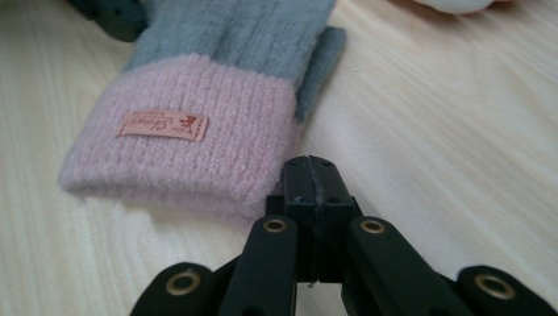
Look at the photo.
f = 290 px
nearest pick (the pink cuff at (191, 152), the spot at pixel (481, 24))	pink cuff at (191, 152)
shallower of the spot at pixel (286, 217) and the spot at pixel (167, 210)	spot at pixel (286, 217)
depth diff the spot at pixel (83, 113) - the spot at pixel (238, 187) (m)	0.054
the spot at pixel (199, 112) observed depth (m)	0.122
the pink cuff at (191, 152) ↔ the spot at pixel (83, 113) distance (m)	0.086
